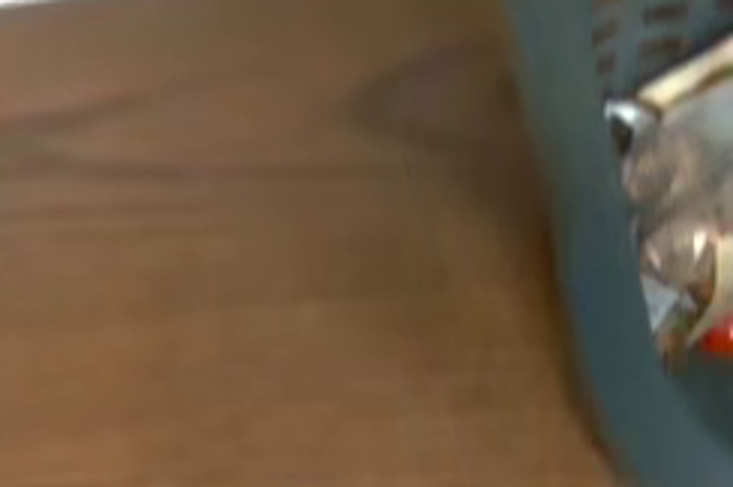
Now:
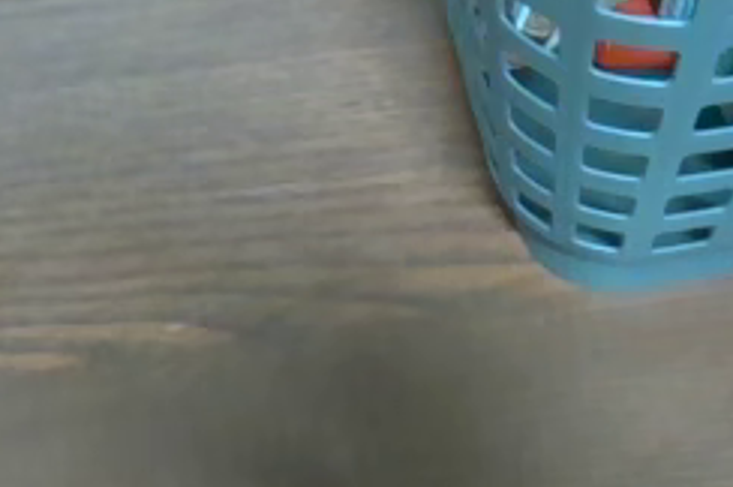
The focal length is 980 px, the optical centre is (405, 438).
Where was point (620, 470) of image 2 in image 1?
out of view
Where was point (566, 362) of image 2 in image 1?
out of view
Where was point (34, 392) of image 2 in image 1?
out of view
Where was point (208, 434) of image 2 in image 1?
out of view
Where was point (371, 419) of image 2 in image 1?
out of view
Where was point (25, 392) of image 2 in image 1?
out of view
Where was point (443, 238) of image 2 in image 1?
[560, 480]
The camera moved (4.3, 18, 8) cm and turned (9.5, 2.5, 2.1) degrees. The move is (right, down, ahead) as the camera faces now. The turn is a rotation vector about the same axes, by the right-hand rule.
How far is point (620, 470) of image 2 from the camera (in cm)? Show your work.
Match in image 1: out of view, so can't triangulate
Depth by eye ≈ 35.6 cm
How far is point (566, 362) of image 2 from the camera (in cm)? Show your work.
Match in image 1: out of view, so can't triangulate
Depth by eye ≈ 37.4 cm
